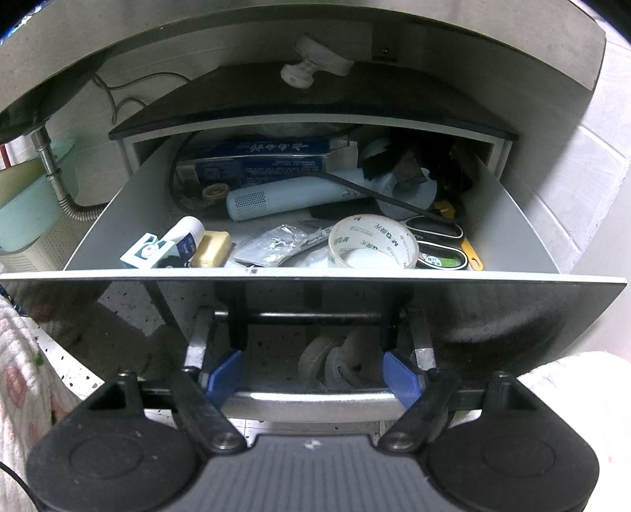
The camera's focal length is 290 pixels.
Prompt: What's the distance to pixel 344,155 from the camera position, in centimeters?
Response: 32.9

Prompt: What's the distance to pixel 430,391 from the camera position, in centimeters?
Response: 7.9

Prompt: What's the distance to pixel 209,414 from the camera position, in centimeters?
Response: 6.8

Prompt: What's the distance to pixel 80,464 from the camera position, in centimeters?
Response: 3.9

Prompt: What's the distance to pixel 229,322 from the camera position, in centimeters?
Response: 11.5

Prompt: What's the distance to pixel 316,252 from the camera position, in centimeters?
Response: 30.0

